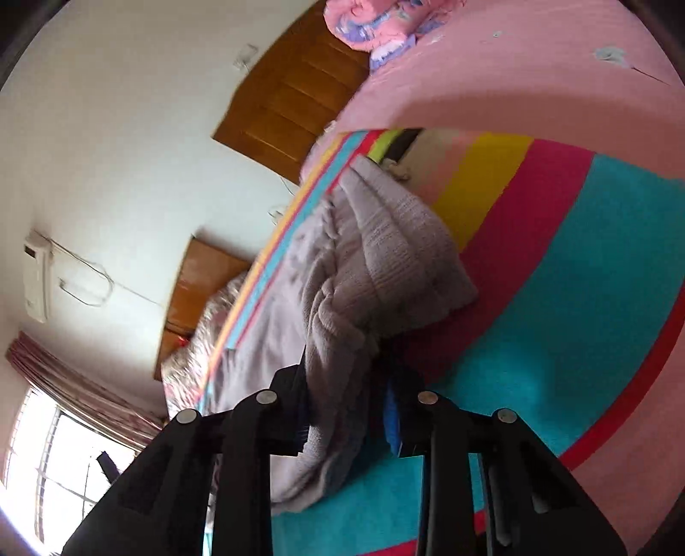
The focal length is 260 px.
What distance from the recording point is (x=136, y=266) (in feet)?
4.85

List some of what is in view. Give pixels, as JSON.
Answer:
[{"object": "ribbed cuff", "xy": [407, 256]}, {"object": "sheet", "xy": [577, 321]}, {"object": "pants", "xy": [342, 299]}]

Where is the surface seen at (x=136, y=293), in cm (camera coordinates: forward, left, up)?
(156.5, 161.0, -8.0)

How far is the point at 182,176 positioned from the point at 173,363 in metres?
1.38

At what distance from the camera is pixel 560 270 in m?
0.09

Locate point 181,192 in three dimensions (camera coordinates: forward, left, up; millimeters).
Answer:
(1379, 1051, 576)

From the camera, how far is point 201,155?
1.32 m

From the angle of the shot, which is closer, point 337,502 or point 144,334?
point 337,502

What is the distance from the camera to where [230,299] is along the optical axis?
156.1cm

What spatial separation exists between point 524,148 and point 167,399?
2377mm

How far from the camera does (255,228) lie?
5.417 feet

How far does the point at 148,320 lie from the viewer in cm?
169.4

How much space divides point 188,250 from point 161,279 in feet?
1.19

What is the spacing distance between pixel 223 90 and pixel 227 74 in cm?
11.5

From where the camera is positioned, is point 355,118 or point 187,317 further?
point 187,317

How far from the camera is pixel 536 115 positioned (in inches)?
8.57

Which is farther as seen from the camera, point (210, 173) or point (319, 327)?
point (210, 173)

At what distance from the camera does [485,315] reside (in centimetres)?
12.0
